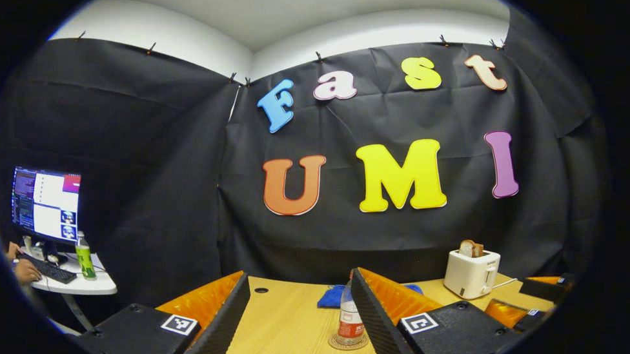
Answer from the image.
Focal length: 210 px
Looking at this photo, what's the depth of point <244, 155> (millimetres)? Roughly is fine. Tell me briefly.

Roughly 964 mm.

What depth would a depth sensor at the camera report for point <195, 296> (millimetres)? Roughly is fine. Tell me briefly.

About 87 mm.

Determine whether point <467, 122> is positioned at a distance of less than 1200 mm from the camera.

yes

